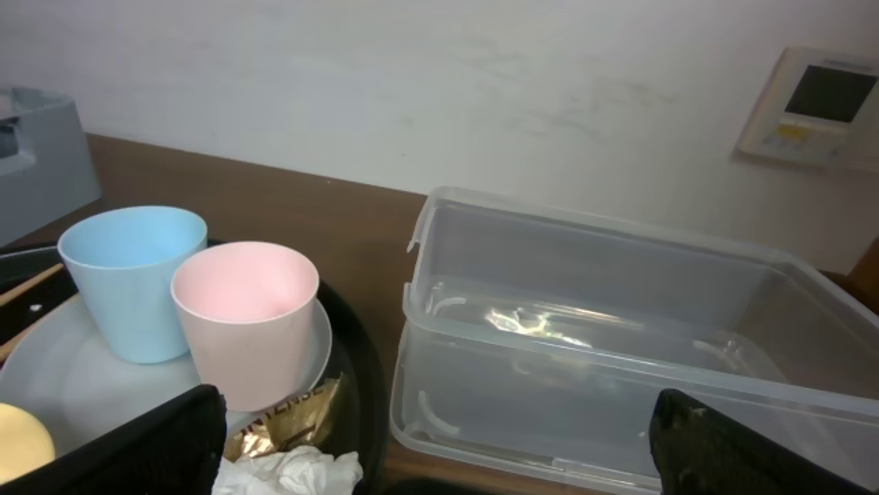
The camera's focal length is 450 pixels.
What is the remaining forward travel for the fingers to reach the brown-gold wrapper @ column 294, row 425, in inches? Only counting the approach direction, the brown-gold wrapper @ column 294, row 425 is forward of the fingertip plane by 4.4 inches.
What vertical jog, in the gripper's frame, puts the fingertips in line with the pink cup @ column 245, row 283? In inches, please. The up/down move of the end effector in its own frame that lines it up with the pink cup @ column 245, row 283 is 2.6 inches down.
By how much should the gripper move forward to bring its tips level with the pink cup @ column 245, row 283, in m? The approach-axis offset between the TCP and the pink cup @ column 245, row 283 is 0.172 meters.
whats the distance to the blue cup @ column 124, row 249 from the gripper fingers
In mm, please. Distance from the claw tips to the blue cup @ column 124, row 249 is estimated at 288 millimeters.
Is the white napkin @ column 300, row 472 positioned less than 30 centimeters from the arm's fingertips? yes
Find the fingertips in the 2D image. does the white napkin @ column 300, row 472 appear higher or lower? In the 2D image, the white napkin @ column 300, row 472 appears lower than the fingertips.
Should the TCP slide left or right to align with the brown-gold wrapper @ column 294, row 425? In this image, the brown-gold wrapper @ column 294, row 425 sits on the gripper's left.
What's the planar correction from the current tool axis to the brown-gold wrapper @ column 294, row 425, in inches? The alignment correction needed for the brown-gold wrapper @ column 294, row 425 in the end effector's frame is 3.1 inches left and 4.8 inches down.
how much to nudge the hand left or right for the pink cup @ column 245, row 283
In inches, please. Compared with the fingertips, the pink cup @ column 245, row 283 sits off to the side by 4.8 inches left.
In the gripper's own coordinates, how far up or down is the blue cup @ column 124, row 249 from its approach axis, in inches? The up/down offset of the blue cup @ column 124, row 249 from the tool axis, in the tool frame, is 2.1 inches down.
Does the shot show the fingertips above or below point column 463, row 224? In the shot, the fingertips are below point column 463, row 224.
